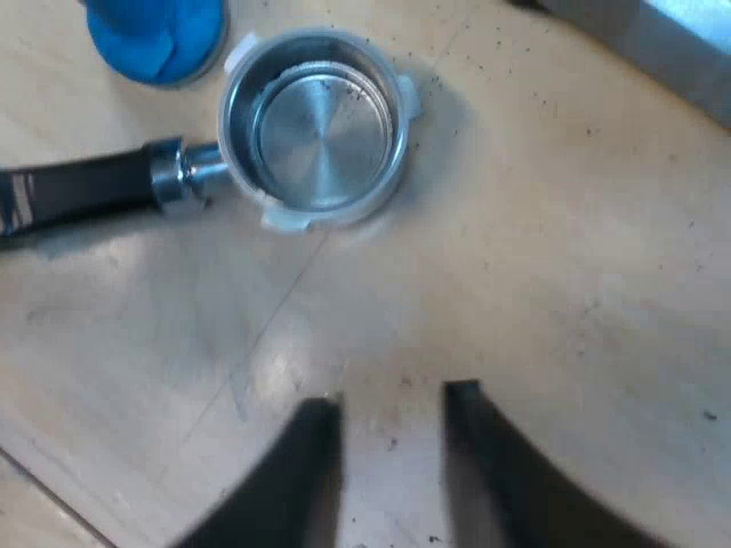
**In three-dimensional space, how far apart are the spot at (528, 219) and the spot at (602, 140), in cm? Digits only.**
3.6

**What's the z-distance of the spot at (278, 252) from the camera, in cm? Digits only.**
25.7

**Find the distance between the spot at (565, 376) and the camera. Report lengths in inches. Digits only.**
9.6

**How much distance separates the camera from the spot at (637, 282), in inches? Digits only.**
9.5

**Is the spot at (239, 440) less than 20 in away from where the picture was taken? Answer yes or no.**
Yes.

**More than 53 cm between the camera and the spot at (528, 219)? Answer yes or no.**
No.

